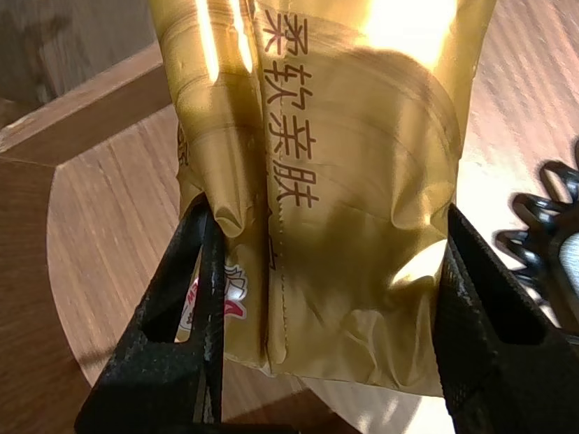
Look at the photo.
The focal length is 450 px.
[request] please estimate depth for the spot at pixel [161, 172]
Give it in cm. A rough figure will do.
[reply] About 32 centimetres from the camera.
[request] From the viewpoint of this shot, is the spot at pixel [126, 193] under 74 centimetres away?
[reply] Yes.
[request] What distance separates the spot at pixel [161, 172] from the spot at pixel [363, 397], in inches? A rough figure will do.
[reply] Around 8 inches, point to point.
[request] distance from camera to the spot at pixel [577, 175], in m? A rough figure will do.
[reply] 0.19 metres or so.
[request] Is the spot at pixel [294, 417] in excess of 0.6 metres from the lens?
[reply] No.
